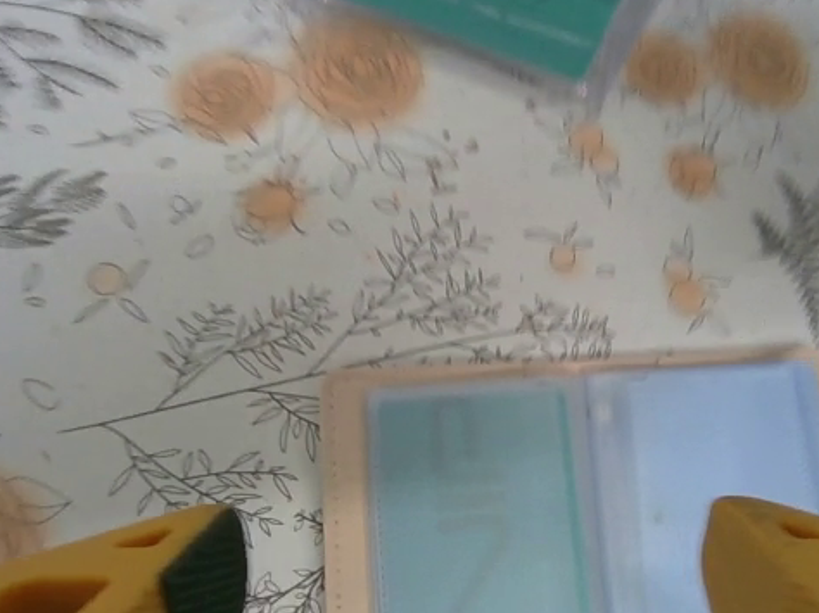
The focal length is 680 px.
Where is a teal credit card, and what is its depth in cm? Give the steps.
Position in the image: (482, 570)
Edges: (374, 549), (586, 539)
Span in the image = √((586 - 374)² + (549 - 539)²) = 212 px
Actual span ≈ 5.9 cm
Distance from the camera = focal length × actual span / span in the image = 680 × 5.9 / 212 = 18.9 cm
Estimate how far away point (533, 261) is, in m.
0.213
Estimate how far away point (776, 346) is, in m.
0.222
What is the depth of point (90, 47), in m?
0.201
